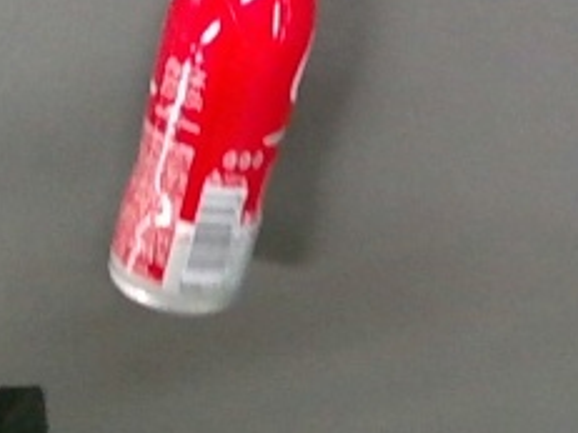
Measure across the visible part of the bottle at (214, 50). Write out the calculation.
True span ≈ 5.1 cm
Edges: (161, 37), (301, 72)
Span in pixels = √((301 - 161)² + (72 - 37)²) = 144 px
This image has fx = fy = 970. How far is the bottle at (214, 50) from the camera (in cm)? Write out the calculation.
Depth = focal length × true span / span in pixels = 970 × 5.1 / 144 = 34.4 cm
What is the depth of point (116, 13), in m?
0.369
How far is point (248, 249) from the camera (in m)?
0.359
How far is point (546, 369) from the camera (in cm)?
40.4
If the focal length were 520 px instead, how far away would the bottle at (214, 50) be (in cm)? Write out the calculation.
Depth = focal length × true span / span in pixels = 520 × 5.1 / 144 = 18.4 cm
